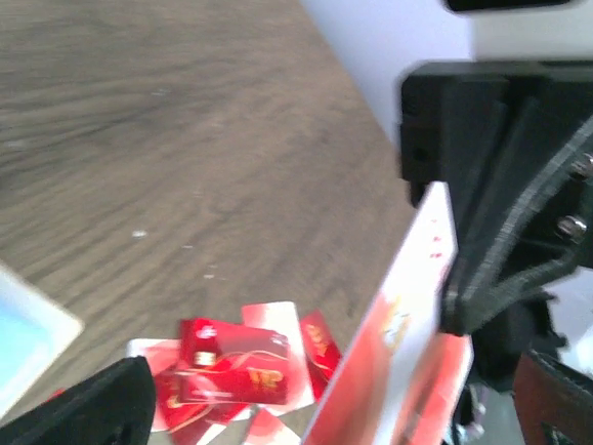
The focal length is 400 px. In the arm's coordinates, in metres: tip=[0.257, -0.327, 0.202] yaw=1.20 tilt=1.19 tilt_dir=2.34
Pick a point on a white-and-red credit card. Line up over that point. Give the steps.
White-and-red credit card: at (394, 364)
Spot straight below the gripper: (334, 379)
Gap right in the image ≈ -0.006 m (measured parallel to the ground, though from here the point appears right of the landing spot)
Gap up in the image ≈ -0.001 m
Image right, in the arm's axes = (cos(yaw), sin(yaw)) = (cos(1.20), sin(1.20)) = (0.362, 0.932)
Image up, in the arm's axes = (-sin(yaw), cos(yaw)) = (-0.932, 0.362)
Move = gap right * image right + gap up * image up = -0.006 * (0.362, 0.932) + (-0.001) * (-0.932, 0.362) = (-0.001, -0.006) m
Target = tip + move = (0.257, -0.327) + (-0.001, -0.006) = (0.256, -0.333) m
Distance to move = sqrt((-0.001)^2 + (-0.006)^2) = 0.006 m
Lined up already (within 0.02 m)? 0.006 < 0.02, so yes
